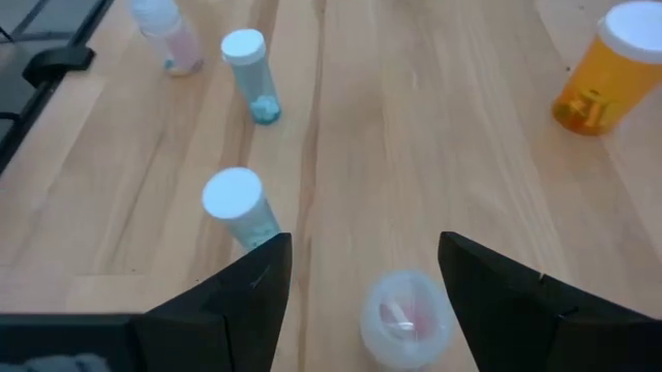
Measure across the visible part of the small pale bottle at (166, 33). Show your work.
True size ≈ 3.1 cm
Edges: (152, 43), (186, 21)
Apparent size = sqrt((186 - 152)^2 + (43 - 21)^2) = 40 px
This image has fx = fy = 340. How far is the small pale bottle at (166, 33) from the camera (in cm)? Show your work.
Depth = focal length * true size / apparent size = 340 * 3.1 / 40 = 26.4 cm
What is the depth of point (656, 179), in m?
0.20
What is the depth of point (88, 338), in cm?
3.5
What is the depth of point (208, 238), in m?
0.20
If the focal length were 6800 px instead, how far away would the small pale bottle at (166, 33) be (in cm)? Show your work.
Depth = focal length * true size / apparent size = 6800 * 3.1 / 40 = 527.0 cm
